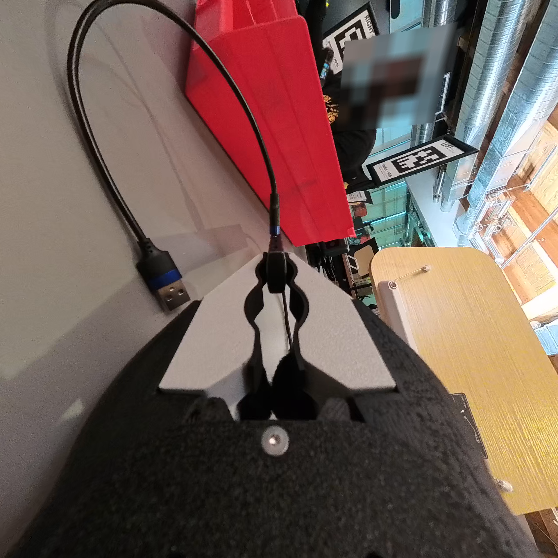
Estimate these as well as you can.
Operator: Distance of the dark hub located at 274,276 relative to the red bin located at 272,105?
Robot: 6.5 inches.
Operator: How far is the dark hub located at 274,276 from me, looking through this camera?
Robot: 4.5 inches.
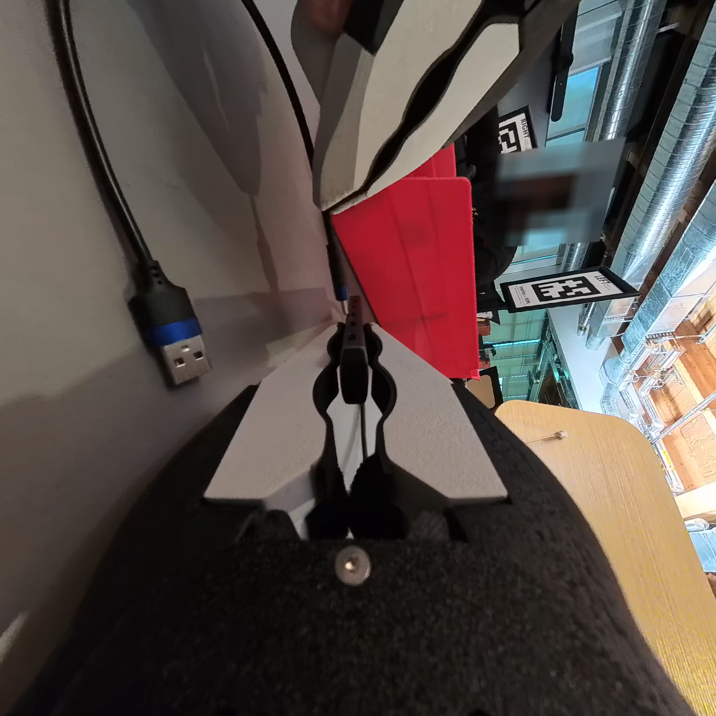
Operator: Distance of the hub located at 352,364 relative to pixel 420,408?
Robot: 1.0 inches.
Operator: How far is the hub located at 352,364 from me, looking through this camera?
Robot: 3.9 inches.
